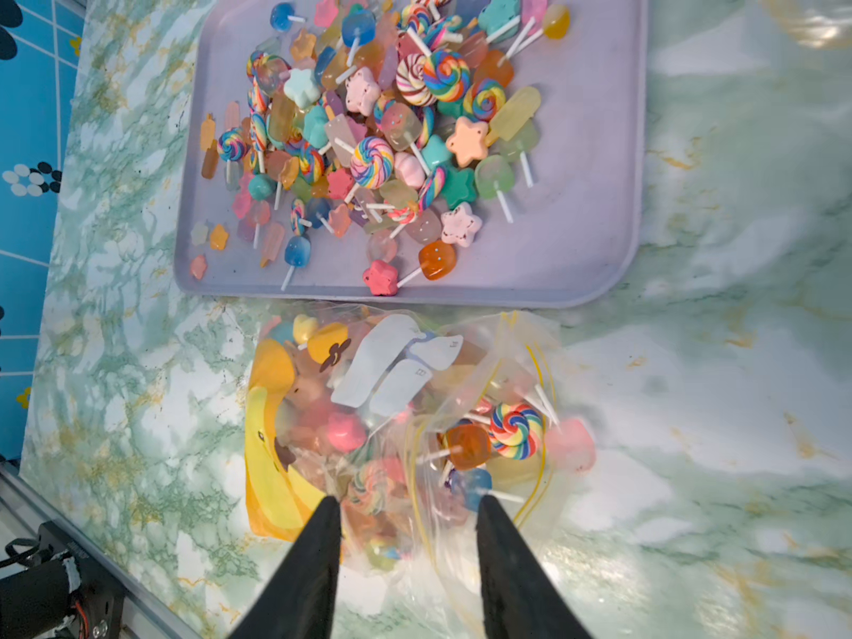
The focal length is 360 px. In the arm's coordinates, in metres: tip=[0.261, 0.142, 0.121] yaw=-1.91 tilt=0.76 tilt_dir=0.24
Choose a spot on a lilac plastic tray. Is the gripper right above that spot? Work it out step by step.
Lilac plastic tray: at (547, 260)
Going straight down, the gripper lands at: (484, 452)
Offset right in the picture ≈ 0.030 m
Offset up in the picture ≈ 0.090 m
Picture right, in the arm's axes = (cos(yaw), sin(yaw)) = (cos(-1.91), sin(-1.91)) = (-0.333, -0.943)
Picture up, in the arm's axes = (-sin(yaw), cos(yaw)) = (0.943, -0.333)
Move = offset right · picture right + offset up · picture up = 0.030 · (-0.333, -0.943) + 0.090 · (0.943, -0.333) = (0.075, -0.058) m
Goal = tip + move = (0.261, 0.142) + (0.075, -0.058) = (0.336, 0.084) m
Distance to move = √(0.075² + (-0.058)²) = 0.095 m
Lined up (within 0.02 m)? 0.095 ≥ 0.02, so no
